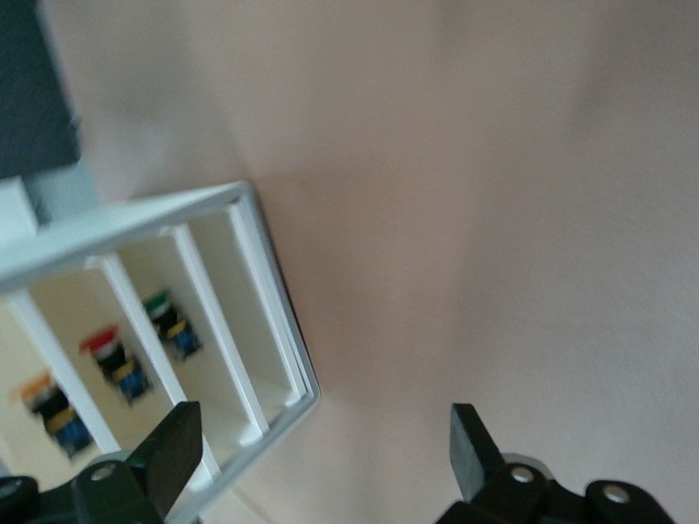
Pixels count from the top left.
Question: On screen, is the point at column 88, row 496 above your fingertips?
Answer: No.

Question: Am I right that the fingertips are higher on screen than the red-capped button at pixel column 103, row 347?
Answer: No.

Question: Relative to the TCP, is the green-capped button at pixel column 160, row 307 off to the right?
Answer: No.

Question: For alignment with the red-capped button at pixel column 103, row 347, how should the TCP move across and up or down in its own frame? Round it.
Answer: Left: 24 centimetres; down: 4 centimetres.

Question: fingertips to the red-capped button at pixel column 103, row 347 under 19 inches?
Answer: Yes.

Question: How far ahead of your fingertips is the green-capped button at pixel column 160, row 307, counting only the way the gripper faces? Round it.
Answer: 31 centimetres.

